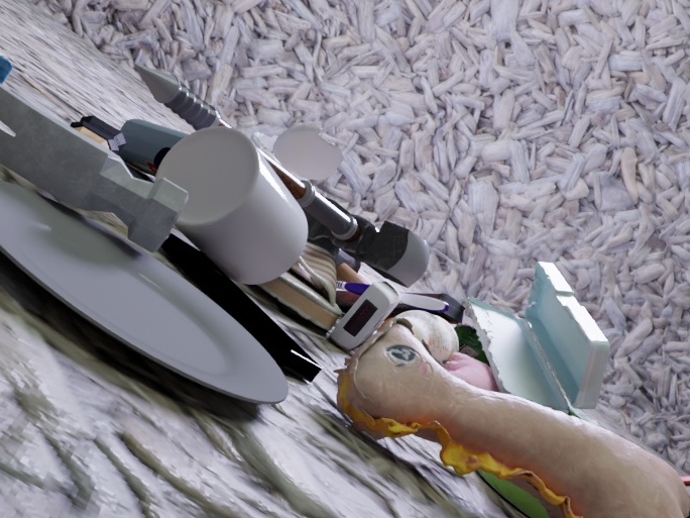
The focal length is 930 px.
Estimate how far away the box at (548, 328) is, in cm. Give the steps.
Edge pixels: (534, 273), (599, 396)
Actual span across the view ~ 12.9 cm
Span in pixels = sqrt((599 - 534)**2 + (396 - 273)**2) = 139 px
Depth = focal length * actual span / span in pixels = 930 * 12.9 / 139 = 86.3 cm
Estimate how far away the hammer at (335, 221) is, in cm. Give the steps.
Edge pixels: (137, 71), (429, 262)
Actual span across the view ~ 28.4 cm
Span in pixels = sqrt((429 - 137)**2 + (262 - 71)**2) = 349 px
Depth = focal length * actual span / span in pixels = 930 * 28.4 / 349 = 75.7 cm
